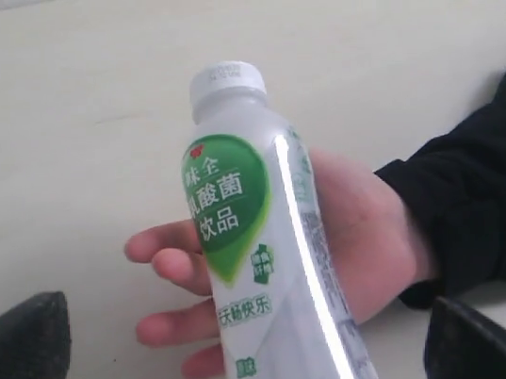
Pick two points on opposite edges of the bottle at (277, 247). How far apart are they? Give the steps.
True span ≈ 4.9 cm
Edge pixels: (208, 270), (324, 233)
Span in the image = √((324 - 208)² + (270 - 233)²) = 122 px
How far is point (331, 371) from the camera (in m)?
0.160
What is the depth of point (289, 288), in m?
0.170
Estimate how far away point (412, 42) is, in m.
0.443
